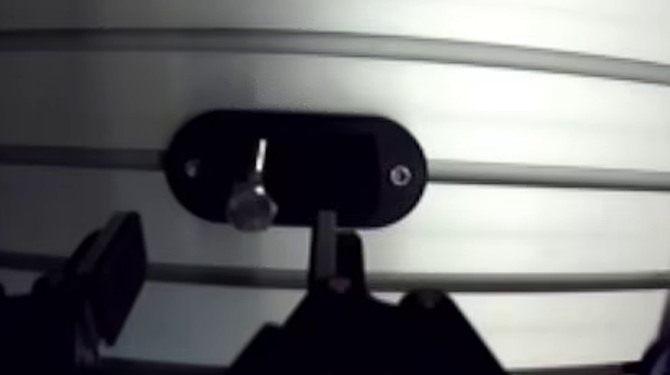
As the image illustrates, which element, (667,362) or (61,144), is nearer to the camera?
(61,144)

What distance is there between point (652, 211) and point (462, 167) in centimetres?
9.8

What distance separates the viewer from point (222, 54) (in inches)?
9.51

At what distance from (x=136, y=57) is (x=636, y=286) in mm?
254

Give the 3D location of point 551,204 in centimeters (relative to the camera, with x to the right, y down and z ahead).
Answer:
(9.5, 0.8, 26.4)

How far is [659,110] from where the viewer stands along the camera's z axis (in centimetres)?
25.5

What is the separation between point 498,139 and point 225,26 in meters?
0.120

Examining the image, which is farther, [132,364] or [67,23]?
[132,364]

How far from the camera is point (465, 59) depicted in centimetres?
25.2

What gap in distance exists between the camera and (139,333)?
10.62 inches

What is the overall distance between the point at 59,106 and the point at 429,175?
15.9 centimetres

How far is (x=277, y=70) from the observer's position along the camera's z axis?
0.802 ft

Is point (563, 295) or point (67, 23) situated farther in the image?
point (563, 295)

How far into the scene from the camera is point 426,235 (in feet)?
0.866

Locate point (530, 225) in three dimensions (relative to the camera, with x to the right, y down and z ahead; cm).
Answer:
(8.6, 1.7, 26.5)

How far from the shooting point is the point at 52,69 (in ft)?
0.786

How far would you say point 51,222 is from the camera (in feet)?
0.838

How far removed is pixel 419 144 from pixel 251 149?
0.066 m

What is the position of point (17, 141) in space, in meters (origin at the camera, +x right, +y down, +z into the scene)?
(-0.138, -0.020, 0.246)

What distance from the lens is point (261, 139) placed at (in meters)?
0.240

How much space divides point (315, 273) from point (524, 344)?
6.94 inches
